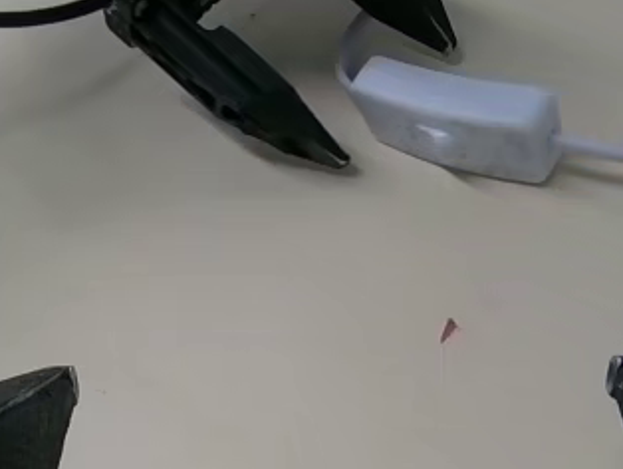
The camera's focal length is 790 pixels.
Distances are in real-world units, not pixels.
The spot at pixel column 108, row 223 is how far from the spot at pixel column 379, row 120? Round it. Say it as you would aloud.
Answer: Nine centimetres
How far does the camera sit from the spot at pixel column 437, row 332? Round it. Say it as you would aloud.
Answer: Nineteen centimetres
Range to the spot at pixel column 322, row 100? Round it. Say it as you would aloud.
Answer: Twenty-five centimetres
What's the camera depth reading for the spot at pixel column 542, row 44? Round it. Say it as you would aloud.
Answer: Twenty-four centimetres
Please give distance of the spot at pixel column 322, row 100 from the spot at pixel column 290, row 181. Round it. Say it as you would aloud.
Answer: Three centimetres
